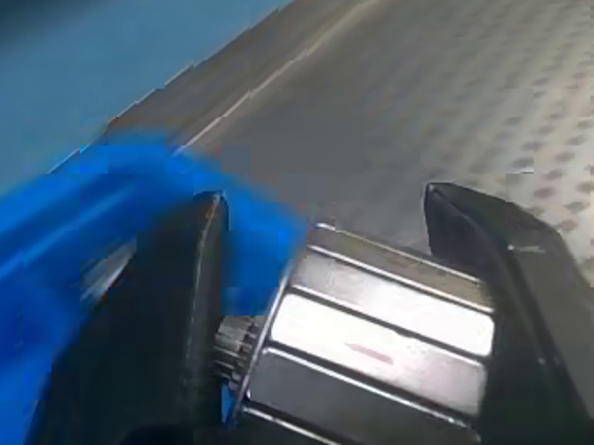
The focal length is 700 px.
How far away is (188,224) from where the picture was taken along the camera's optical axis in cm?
8.5

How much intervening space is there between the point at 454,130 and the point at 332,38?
0.108m

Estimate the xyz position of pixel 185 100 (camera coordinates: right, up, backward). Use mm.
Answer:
(-56, 61, -342)

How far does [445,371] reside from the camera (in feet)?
0.239

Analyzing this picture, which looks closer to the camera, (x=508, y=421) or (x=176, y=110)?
(x=508, y=421)

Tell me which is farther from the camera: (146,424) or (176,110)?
(176,110)

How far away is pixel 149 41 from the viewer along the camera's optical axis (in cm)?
40.7

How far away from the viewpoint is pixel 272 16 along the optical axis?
38.3cm

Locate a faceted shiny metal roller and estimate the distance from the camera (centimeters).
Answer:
(366, 382), 7.2 centimeters

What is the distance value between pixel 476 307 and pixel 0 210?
0.182 metres

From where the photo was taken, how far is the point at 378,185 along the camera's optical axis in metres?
0.321

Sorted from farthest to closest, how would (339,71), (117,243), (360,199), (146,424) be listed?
(339,71), (360,199), (117,243), (146,424)

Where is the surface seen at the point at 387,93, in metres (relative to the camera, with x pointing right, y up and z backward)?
(0.048, 0.070, -0.373)

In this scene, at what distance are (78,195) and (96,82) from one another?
17.1 centimetres

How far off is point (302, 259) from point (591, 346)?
0.099 ft

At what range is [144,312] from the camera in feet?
0.230

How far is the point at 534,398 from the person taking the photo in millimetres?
68

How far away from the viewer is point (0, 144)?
340 millimetres
